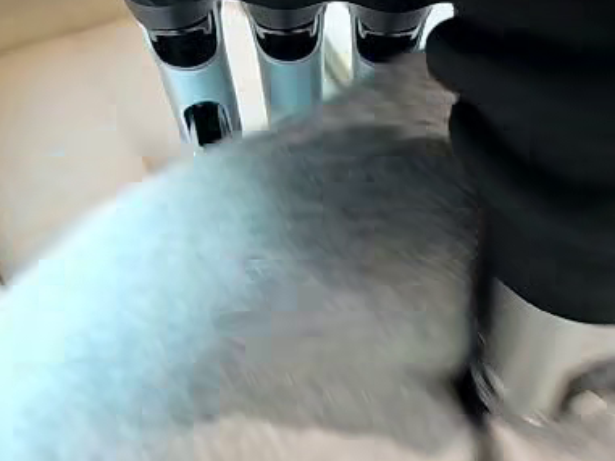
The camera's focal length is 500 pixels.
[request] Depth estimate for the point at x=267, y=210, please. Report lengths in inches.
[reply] 3 in
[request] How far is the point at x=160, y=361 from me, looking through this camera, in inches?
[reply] 3 in
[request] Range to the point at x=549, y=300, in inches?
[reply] 3 in
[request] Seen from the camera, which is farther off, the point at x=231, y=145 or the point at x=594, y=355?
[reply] the point at x=231, y=145
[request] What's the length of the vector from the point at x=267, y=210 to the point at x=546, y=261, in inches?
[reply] 2 in
